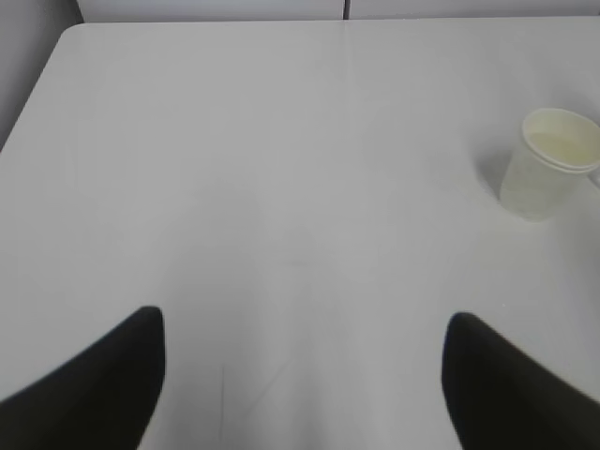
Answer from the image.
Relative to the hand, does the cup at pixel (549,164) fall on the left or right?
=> right
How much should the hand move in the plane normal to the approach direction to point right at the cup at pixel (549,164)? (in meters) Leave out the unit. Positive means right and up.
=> [0.20, -0.03]
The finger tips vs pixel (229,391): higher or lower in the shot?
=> higher
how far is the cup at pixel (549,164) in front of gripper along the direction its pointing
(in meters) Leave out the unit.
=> 0.27
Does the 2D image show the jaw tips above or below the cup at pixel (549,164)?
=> below
